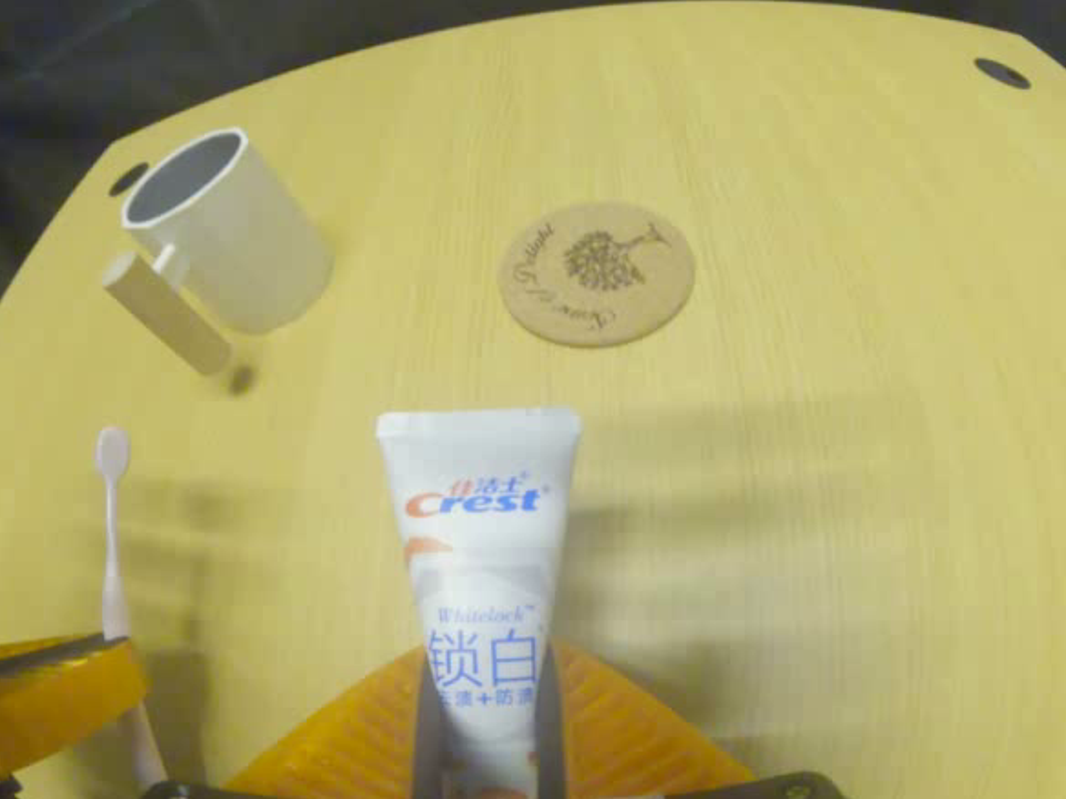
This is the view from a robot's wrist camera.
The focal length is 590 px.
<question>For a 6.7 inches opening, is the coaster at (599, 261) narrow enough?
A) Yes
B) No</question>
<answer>A</answer>
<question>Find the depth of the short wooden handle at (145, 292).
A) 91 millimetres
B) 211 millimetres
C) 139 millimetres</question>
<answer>B</answer>
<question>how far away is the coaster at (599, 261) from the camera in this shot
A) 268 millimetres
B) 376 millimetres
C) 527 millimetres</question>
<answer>A</answer>
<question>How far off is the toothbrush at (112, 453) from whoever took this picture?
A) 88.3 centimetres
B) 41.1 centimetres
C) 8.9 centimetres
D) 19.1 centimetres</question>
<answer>D</answer>
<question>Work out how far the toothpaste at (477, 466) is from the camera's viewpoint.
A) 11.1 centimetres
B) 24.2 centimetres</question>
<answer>A</answer>
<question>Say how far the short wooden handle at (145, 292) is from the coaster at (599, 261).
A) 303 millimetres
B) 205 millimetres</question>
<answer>B</answer>
